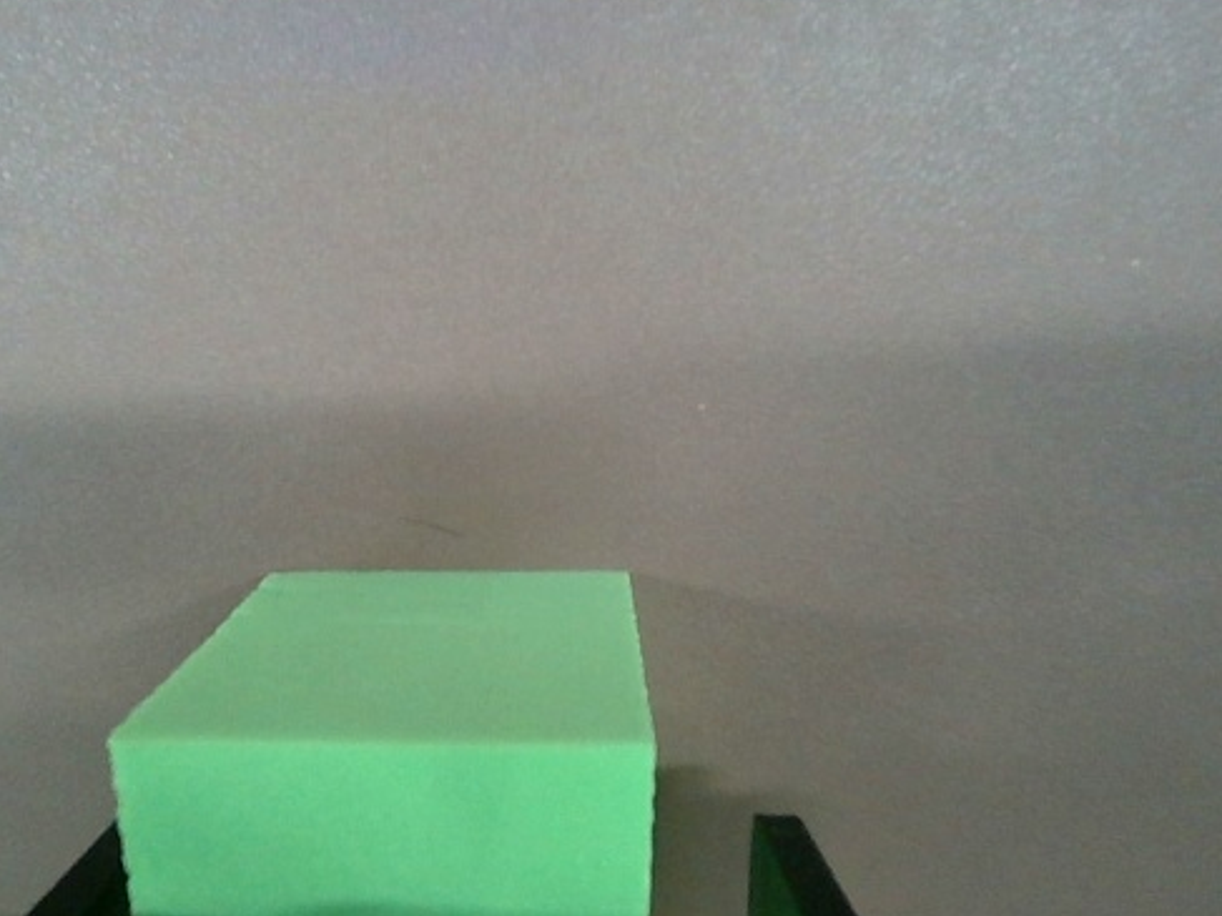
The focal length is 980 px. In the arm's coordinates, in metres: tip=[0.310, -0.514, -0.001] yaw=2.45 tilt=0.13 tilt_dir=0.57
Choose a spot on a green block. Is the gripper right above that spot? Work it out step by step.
Green block: at (387, 749)
Where the gripper would land: (469, 844)
Gap right in the image ≈ -0.001 m
Gap up in the image ≈ 0.048 m
Image right, in the arm's axes = (cos(yaw), sin(yaw)) = (cos(2.45), sin(2.45)) = (-0.770, 0.638)
Image up, in the arm's axes = (-sin(yaw), cos(yaw)) = (-0.638, -0.770)
Move = gap right * image right + gap up * image up = -0.001 * (-0.770, 0.638) + 0.048 * (-0.638, -0.770) = (-0.030, -0.038) m
Target = tip + move = (0.310, -0.514) + (-0.030, -0.038) = (0.280, -0.552) m
Length of the move = sqrt((-0.030)^2 + (-0.038)^2) = 0.048 m
Lined up (within 0.02 m)? 0.048 >= 0.02, so no
